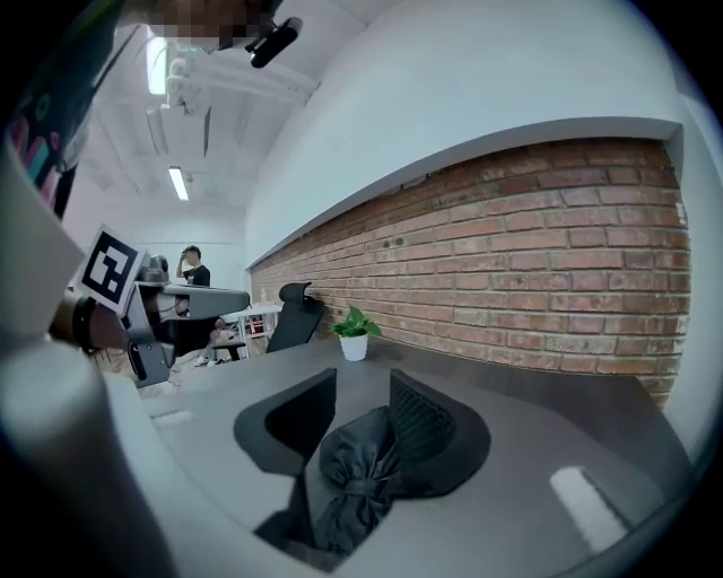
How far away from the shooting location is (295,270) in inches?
59.82

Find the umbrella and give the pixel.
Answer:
(362, 463)

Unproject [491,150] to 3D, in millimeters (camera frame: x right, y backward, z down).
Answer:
(378, -347, -393)

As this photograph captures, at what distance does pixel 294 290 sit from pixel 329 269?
278 millimetres

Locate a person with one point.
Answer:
(194, 265)

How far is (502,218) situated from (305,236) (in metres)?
1.30

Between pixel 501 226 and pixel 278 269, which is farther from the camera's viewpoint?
pixel 278 269

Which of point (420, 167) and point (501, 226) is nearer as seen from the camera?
point (501, 226)

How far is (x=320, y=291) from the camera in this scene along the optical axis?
1.18 meters

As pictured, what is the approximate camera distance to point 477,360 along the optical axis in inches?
18.50

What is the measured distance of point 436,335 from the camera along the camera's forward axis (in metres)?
0.59

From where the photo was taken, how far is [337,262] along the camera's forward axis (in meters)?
1.02

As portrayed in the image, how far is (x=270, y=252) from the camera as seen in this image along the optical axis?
1.87 meters

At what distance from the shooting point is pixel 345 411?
0.32m

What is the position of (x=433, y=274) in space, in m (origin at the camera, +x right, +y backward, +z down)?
(0.254, -0.590, -0.034)

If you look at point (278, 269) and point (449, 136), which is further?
point (278, 269)

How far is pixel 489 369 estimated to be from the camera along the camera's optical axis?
0.41 metres

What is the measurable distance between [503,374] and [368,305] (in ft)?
2.03

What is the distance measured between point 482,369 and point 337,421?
0.43 metres
